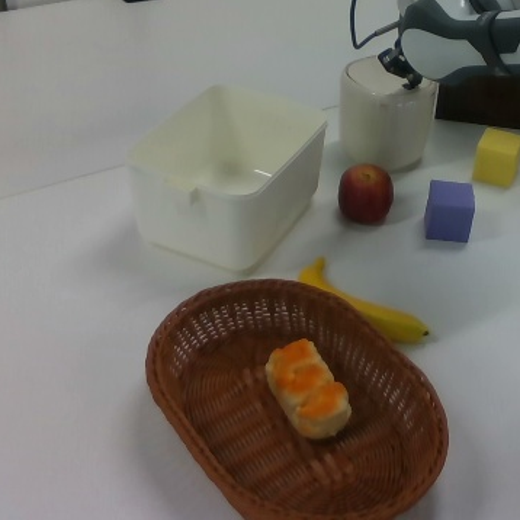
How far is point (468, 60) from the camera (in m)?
0.930
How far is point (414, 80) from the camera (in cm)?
127.7
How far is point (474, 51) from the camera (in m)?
0.914
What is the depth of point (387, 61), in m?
1.197
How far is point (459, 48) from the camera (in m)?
0.927
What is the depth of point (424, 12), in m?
0.949
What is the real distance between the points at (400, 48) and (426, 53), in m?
0.238
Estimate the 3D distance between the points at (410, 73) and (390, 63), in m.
0.068
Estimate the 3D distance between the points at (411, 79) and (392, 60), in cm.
8.2
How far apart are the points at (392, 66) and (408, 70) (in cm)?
5.4
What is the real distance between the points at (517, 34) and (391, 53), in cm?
35.8
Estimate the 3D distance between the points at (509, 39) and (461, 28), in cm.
6.2
